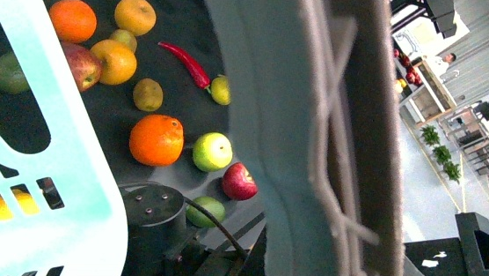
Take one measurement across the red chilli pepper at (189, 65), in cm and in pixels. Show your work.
Physical size ≈ 13.8 cm
Endpoints: (168, 42), (208, 86)
Size in the image = √((208 - 168)² + (86 - 42)²) = 59 px
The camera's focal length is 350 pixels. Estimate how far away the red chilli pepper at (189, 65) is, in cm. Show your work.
Distance = focal length × physical size / size in the image = 350 × 13.8 / 59 = 81.9 cm
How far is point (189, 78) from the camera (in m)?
0.837
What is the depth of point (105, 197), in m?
0.207
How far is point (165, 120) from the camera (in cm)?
61.0
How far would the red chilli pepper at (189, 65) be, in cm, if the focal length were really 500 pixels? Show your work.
Distance = focal length × physical size / size in the image = 500 × 13.8 / 59 = 116.9 cm
